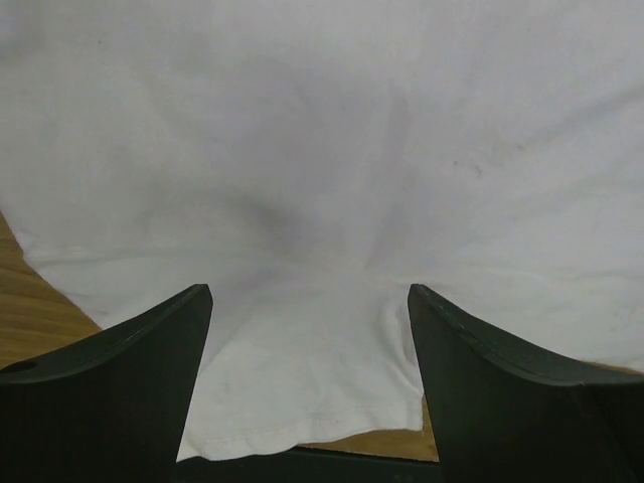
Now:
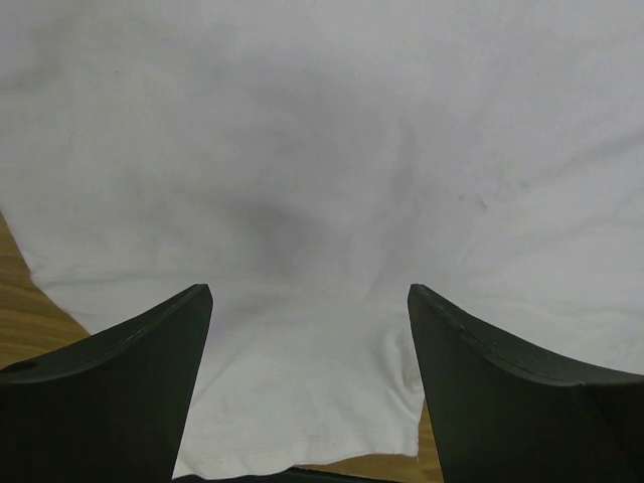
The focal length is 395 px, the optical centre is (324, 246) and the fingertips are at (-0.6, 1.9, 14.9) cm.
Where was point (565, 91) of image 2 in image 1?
[556, 48]
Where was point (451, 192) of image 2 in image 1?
[445, 158]
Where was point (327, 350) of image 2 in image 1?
[327, 325]
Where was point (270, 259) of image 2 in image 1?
[266, 234]
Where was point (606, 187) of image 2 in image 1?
[602, 147]
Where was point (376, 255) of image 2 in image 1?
[373, 226]
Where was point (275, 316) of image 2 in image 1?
[273, 291]
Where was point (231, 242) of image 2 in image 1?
[227, 218]
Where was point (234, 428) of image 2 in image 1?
[237, 408]
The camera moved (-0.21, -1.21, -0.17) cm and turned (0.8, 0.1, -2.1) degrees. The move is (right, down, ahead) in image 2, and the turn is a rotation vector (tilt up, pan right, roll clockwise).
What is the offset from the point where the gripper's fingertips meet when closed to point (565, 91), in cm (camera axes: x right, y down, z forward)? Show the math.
Same point in image 1: (556, 48)
Lens distortion: small
With the camera's turn undone = (556, 48) rotated by (-0.8, -0.1, 2.1) degrees = (560, 64)
Shift in y = 64 − 91 = -27 px
Pixels from centre = 64 − 246 = -182 px
Depth = (focal length × move down − pixels from centre × move ahead) ÷ shift = (395 × (-1.21) − (-182) × (-0.17)) ÷ (-27) = (-477.95 − 30.94) ÷ (-27) = -508.89 ÷ (-27) = 18.8 cm
Right of the camera ≈ 11.6 cm
Down from the camera ≈ -7.5 cm
Offset = (right, down, depth) − fingertips = (11.6, -7.5, 18.8) − (-0.6, 1.9, 14.9) = (12.2, -9.4, 3.9) cm
Would the fingertips close on that exact spot? no
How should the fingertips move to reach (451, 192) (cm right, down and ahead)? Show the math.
Same point in image 1: (445, 158)
Lens distortion: small
With the camera's turn undone = (445, 158) rotated by (-0.8, -0.1, 2.1) degrees = (447, 168)
Shift in y = 168 − 192 = -24 px
Pixels from centre = 168 − 246 = -78 px
Depth = (focal length × move down − pixels from centre × move ahead) ÷ shift = (395 × (-1.21) − (-78) × (-0.17)) ÷ (-24) = (-477.95 − 13.26) ÷ (-24) = -491.21 ÷ (-24) = 20.5 cm
Right of the camera = (x − centre x) × depth ÷ focal length = (451 − 324) × 20.5 ÷ 395 = 6.6 cm
Down from the camera = (y − centre y) × depth ÷ focal length = (192 − 246) × 20.5 ÷ 395 = -2.8 cm
Offset = (right, down, depth) − fingertips = (6.6, -2.8, 20.5) − (-0.6, 1.9, 14.9) = (7.2, -4.7, 5.6) cm
Would the fingertips close on that exact spot? no
